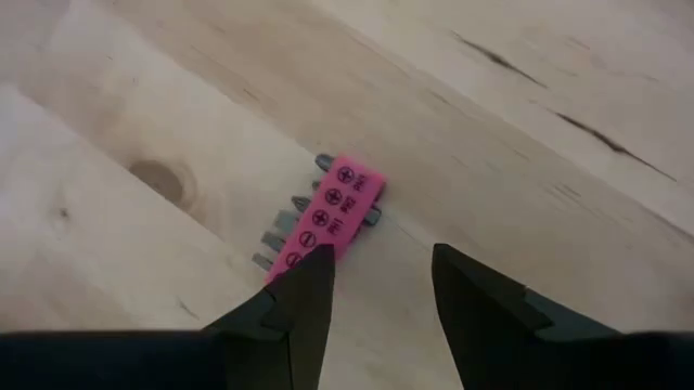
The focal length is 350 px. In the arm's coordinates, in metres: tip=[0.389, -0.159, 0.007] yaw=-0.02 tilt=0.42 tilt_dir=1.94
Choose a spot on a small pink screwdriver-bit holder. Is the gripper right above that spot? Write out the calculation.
Small pink screwdriver-bit holder: pixel (352, 183)
Where the gripper would land: (384, 252)
Offset right in the picture ≈ -0.009 m
Offset up in the picture ≈ 0.023 m
Picture right, in the arm's axes = (cos(yaw), sin(yaw)) = (cos(-0.02), sin(-0.02)) = (1.000, -0.020)
Picture up, in the arm's axes = (-sin(yaw), cos(yaw)) = (0.020, 1.000)
Move = offset right · picture right + offset up · picture up = -0.009 · (1.000, -0.020) + 0.023 · (0.020, 1.000) = (-0.009, 0.023) m
Goal = tip + move = (0.389, -0.159) + (-0.009, 0.023) = (0.380, -0.136) m
Length of the move = √((-0.009)² + 0.023²) = 0.025 m
Lined up (within 0.02 m)? 0.025 ≥ 0.02, so no
